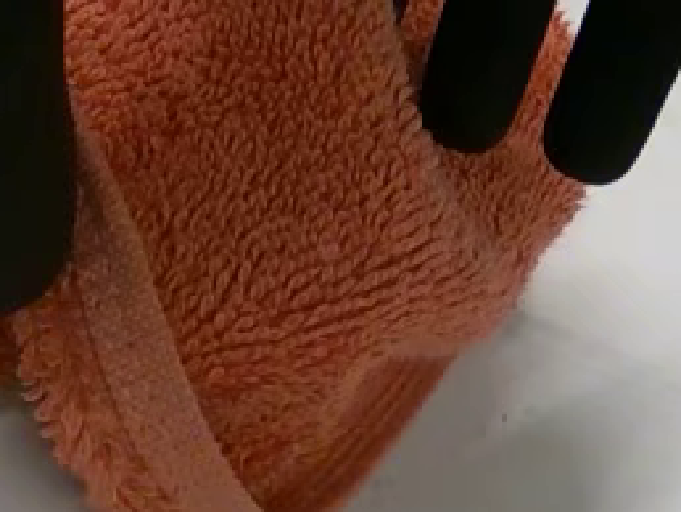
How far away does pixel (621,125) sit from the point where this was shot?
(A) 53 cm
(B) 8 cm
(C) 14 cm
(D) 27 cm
C
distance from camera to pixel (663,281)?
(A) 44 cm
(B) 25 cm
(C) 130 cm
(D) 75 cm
B
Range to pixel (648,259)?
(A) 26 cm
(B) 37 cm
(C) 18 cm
A
